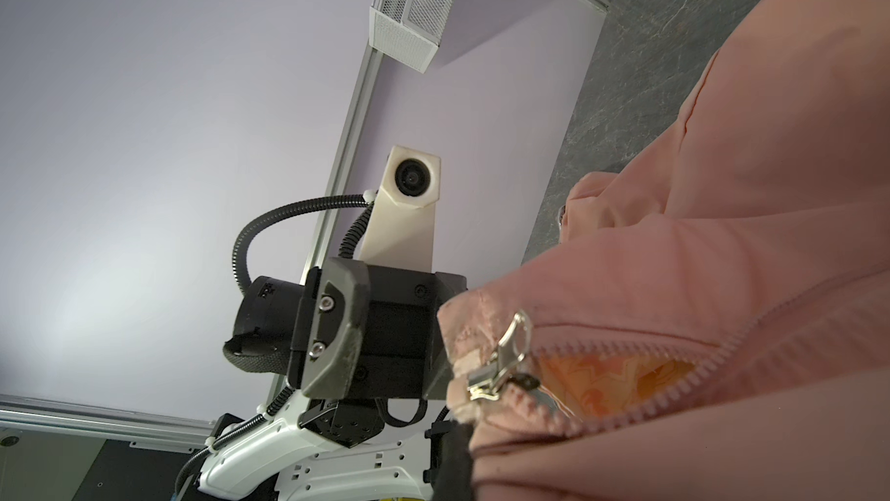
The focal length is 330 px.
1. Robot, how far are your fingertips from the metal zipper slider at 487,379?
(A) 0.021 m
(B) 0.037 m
A
